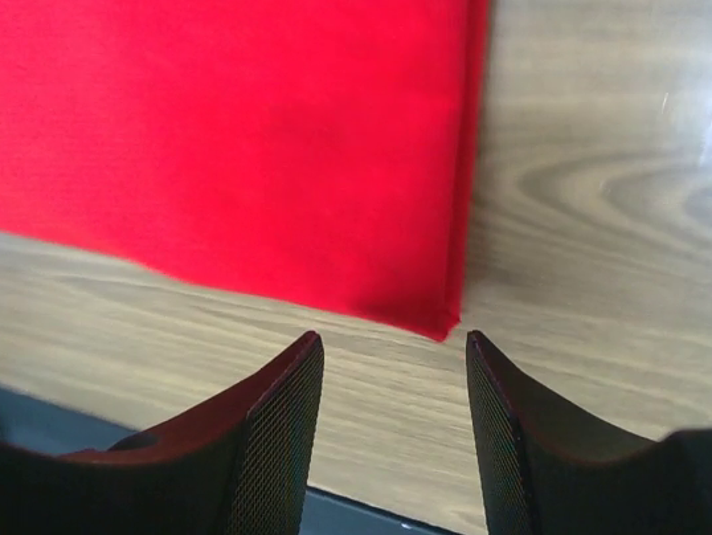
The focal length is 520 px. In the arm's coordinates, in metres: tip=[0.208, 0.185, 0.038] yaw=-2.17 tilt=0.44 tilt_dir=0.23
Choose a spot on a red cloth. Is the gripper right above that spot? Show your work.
Red cloth: at (248, 123)
Going straight down, the gripper lands at: (414, 303)
Gap right in the picture ≈ -0.050 m
Gap up in the picture ≈ 0.054 m
Picture right, in the arm's axes = (cos(yaw), sin(yaw)) = (cos(-2.17), sin(-2.17)) = (-0.564, -0.826)
Picture up, in the arm's axes = (-sin(yaw), cos(yaw)) = (0.826, -0.564)
Move = gap right × picture right + gap up × picture up = -0.050 × (-0.564, -0.826) + 0.054 × (0.826, -0.564) = (0.073, 0.011) m
Target = tip + move = (0.208, 0.185) + (0.073, 0.011) = (0.281, 0.196) m
Length of the move = √(0.073² + 0.011²) = 0.074 m
Lined up (within 0.02 m)? 0.074 ≥ 0.02, so no
